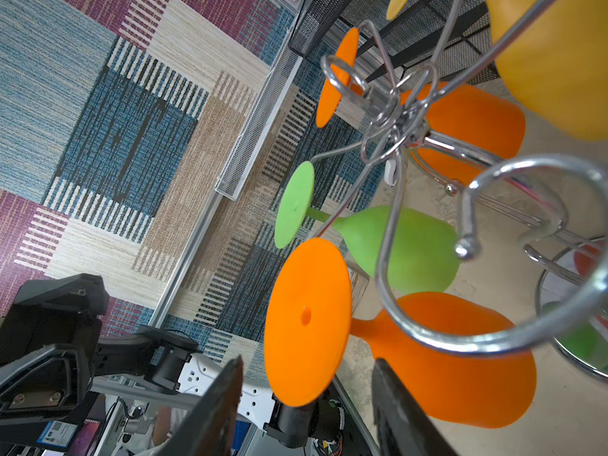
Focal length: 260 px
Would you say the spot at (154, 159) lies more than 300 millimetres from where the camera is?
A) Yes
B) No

A) Yes

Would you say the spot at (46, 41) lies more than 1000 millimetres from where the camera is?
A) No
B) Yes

A) No

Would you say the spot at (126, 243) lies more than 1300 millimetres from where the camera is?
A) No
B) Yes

A) No

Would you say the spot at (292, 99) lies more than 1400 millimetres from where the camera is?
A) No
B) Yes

A) No

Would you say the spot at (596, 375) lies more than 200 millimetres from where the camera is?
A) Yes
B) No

A) Yes

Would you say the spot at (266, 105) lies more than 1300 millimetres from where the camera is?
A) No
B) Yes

A) No

